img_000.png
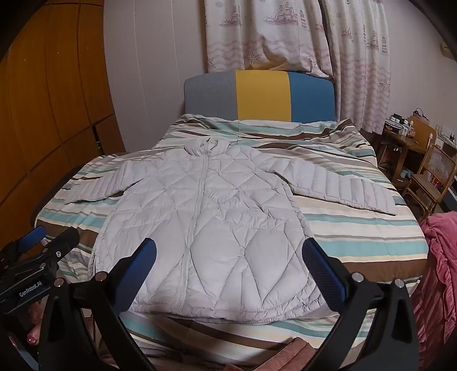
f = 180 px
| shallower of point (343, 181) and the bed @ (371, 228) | bed @ (371, 228) |
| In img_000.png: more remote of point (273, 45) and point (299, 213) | point (273, 45) |
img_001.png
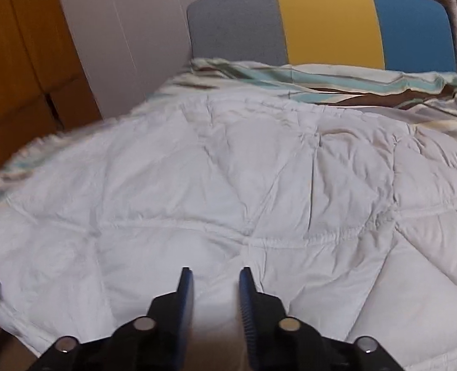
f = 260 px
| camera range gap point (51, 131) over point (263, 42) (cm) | 39.4 |
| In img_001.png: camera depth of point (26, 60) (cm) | 102.7 |
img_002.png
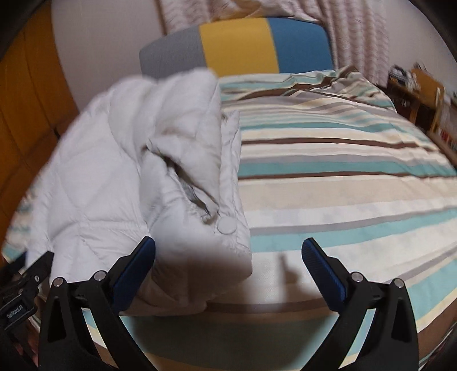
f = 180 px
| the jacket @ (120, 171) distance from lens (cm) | 13.9 |
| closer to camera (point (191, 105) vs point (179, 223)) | point (179, 223) |
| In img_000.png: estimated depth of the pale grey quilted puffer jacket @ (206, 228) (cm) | 35.7 |
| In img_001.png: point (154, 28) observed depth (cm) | 123.3 |
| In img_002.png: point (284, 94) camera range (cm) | 38.6 |
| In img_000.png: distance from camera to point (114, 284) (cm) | 6.0 |
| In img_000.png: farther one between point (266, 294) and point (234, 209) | point (234, 209) |
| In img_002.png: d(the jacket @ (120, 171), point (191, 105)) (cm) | 9.1 |
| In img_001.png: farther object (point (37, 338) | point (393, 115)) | point (393, 115) |
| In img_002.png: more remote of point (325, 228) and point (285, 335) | point (325, 228) |
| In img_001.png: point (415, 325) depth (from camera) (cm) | 9.9 |
